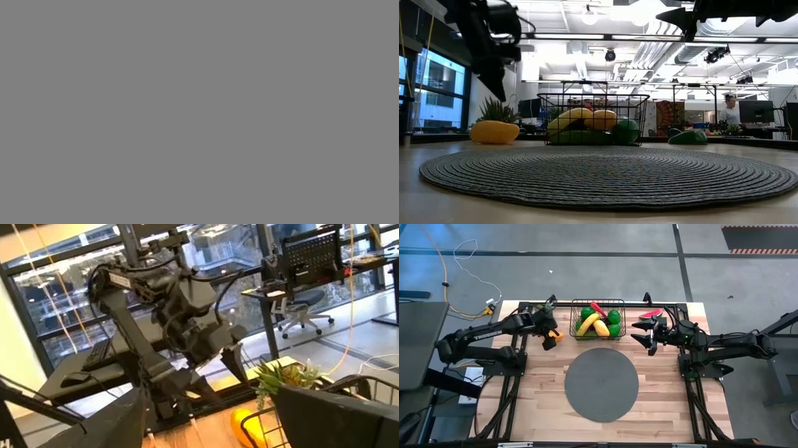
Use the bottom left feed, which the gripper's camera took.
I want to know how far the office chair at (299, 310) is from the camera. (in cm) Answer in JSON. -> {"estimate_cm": 354.8}
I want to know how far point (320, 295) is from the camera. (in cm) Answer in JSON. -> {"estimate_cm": 357.5}
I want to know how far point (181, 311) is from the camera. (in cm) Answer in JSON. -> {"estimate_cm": 49.2}
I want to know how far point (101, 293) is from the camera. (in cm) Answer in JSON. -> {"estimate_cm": 66.2}
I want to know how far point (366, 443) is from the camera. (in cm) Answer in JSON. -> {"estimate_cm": 6.2}
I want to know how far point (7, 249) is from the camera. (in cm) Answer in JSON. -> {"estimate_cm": 313.5}
